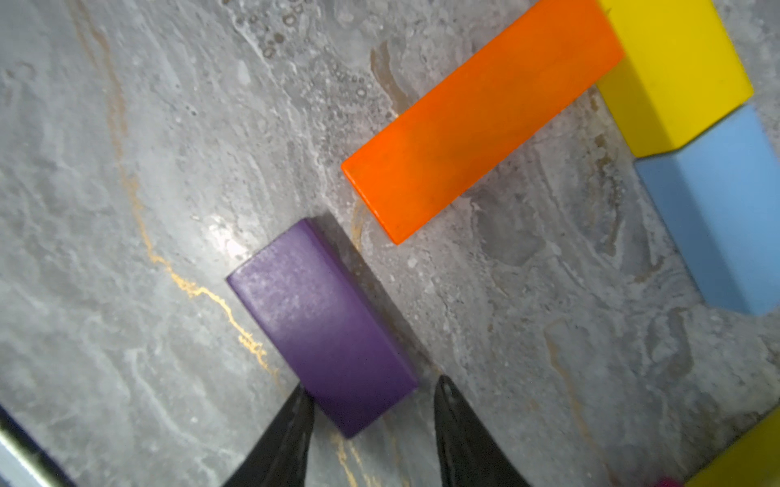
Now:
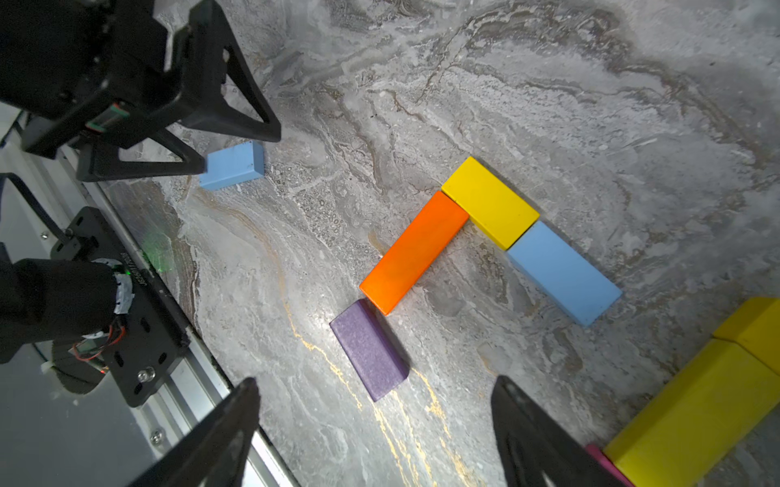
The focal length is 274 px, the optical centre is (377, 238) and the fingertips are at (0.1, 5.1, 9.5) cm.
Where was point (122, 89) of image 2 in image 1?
out of view
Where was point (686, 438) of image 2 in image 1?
out of view
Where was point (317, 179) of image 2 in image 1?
out of view
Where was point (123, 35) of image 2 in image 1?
out of view
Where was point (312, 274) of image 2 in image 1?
[211, 117]
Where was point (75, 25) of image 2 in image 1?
out of view
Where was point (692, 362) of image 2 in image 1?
out of view
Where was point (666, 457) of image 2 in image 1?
out of view
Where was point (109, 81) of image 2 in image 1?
out of view
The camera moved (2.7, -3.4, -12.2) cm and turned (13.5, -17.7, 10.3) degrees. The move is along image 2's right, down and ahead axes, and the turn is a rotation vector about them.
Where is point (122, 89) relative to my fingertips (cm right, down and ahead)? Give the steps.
Match in image 1: out of view, so can't triangulate
Estimated depth: about 12.6 cm
Right of the camera: about -11.8 cm
Down from the camera: about -6.4 cm
From the fingertips = (right, down, depth) - fingertips = (-11.8, -6.4, 12.6) - (0.1, 5.1, 9.5) = (-11.9, -11.5, 3.1) cm
Between the fingers? no
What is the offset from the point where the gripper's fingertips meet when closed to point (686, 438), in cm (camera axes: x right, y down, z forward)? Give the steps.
Match in image 1: out of view, so can't triangulate
Estimated depth: about 14.6 cm
Right of the camera: about 16.5 cm
Down from the camera: about 10.0 cm
From the fingertips = (right, down, depth) - fingertips = (16.5, 10.0, 14.6) - (0.1, 5.1, 9.5) = (16.4, 4.9, 5.1) cm
Between the fingers? no
